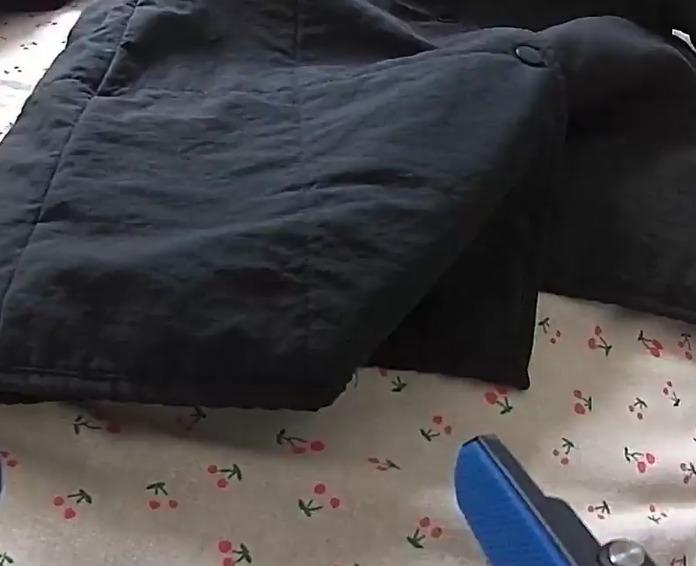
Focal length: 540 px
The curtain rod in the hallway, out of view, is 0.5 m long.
Looking at this photo, is point (225, 82) or point (379, 396) farther from where the picture was taken? Answer in a sentence.
=> Point (225, 82) lies farther out.
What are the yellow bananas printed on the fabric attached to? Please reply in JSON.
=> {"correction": "The printed fruits are not yellow bananas; they look like red cherries", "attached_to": "green stems and leaves"}
How far off is point (494, 377) from point (104, 360)? Tell me briefly.
=> Roughly 0.165 m in a straight line.
Judging from the image, how far is point (113, 444) from the large black padded jacket near (291, 158)? Tell me briefly.
=> Close to 0.138 m.
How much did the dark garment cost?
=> Can't tell from a photo.
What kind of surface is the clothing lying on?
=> It is lying on a pale fabric with a small fruit pattern.
In this image, is the large black padded jacket near (291, 158) over 0.35 m away from the camera?
=> nope
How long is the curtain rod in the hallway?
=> The curtain rod in the hallway is 0.5 m long.
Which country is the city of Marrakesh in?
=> Morocco
